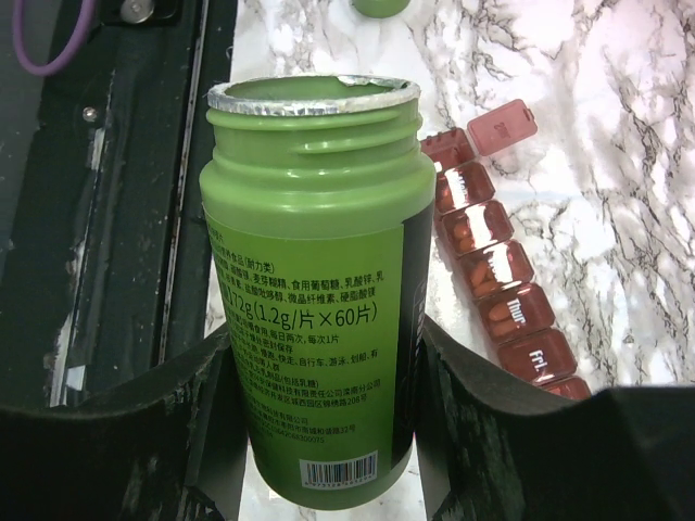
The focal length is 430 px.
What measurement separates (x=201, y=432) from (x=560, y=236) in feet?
0.870

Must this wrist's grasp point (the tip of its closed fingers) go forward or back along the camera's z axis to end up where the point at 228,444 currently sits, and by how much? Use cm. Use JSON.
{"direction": "back", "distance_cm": 4.2}

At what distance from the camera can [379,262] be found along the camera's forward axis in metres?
0.078

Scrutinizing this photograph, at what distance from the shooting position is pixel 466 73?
0.320m

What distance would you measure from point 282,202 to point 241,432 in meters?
0.077

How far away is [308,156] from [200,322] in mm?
252

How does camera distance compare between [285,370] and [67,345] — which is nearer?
[285,370]

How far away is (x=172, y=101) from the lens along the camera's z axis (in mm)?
342

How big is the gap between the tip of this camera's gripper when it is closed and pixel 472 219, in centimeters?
15.1

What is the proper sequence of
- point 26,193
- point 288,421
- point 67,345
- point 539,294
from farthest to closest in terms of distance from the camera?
point 26,193 > point 67,345 > point 539,294 > point 288,421

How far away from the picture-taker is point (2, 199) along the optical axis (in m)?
0.331

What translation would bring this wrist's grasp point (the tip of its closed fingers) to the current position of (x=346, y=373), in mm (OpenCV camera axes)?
(5, 3, -61)

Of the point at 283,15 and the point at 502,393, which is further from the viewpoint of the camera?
the point at 283,15

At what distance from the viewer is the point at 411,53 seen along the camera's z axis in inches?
12.96

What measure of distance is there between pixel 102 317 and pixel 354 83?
284mm

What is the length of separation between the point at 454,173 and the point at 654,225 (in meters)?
0.137

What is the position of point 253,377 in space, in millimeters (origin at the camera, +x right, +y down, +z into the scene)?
(-22, 26, 95)

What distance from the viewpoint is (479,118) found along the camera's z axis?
0.929 ft

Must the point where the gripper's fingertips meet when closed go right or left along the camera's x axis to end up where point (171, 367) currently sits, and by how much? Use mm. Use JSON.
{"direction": "left", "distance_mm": 34}

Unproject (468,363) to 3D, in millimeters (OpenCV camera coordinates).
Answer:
(26, 22, 94)

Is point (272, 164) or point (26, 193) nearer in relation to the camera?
point (272, 164)

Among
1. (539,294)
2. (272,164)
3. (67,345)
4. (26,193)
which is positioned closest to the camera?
(272,164)

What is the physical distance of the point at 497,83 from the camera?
12.42 inches

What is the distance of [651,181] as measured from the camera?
0.937 feet

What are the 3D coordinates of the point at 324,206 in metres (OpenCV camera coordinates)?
(-0.004, -0.009, 0.070)

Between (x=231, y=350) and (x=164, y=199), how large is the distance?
250 mm

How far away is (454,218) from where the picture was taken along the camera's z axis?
0.884 feet
